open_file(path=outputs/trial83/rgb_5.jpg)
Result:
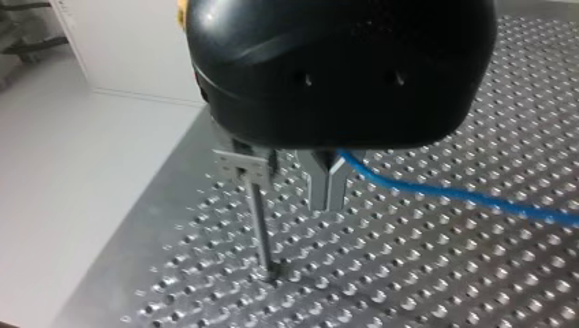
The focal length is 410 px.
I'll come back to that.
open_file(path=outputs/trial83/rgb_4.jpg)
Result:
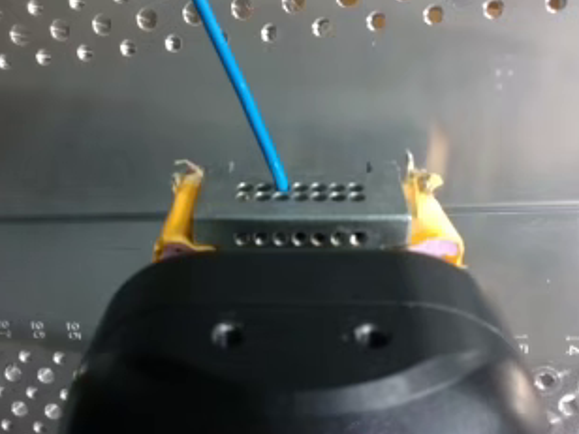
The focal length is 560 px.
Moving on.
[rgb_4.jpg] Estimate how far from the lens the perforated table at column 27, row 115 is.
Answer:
That's 0.248 m.
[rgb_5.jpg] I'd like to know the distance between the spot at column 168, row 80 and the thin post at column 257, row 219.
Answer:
It comes to 1.436 m.
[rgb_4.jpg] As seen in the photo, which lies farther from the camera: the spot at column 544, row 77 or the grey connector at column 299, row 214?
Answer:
The spot at column 544, row 77 lies farther out.
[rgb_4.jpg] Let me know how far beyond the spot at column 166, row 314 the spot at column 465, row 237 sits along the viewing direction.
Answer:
Looks like 0.137 m.
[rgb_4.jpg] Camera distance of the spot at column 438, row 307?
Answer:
Its depth is about 0.082 m.
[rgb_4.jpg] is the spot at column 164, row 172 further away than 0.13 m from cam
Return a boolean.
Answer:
True
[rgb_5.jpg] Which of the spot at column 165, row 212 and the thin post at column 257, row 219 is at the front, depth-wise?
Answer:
The thin post at column 257, row 219.
